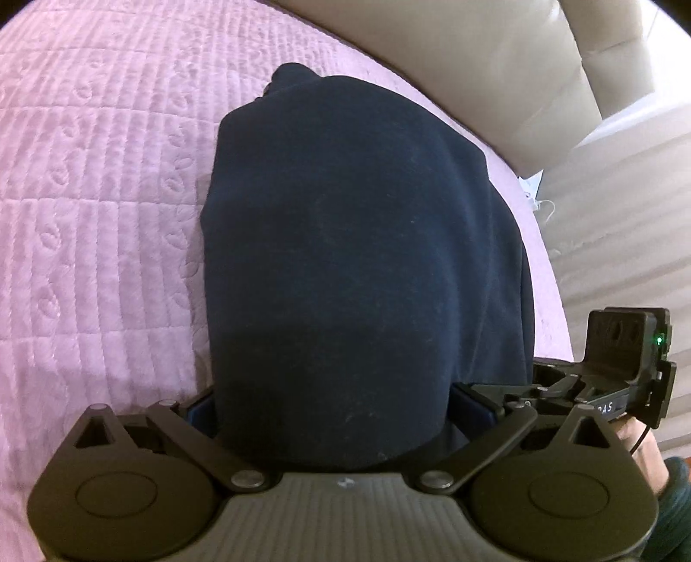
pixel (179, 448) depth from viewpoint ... 2.7in
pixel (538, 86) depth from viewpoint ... 17.2in
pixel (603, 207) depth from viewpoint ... 36.9in
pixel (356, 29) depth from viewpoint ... 11.7in
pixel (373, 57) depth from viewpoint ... 13.7in
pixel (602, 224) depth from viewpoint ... 37.4in
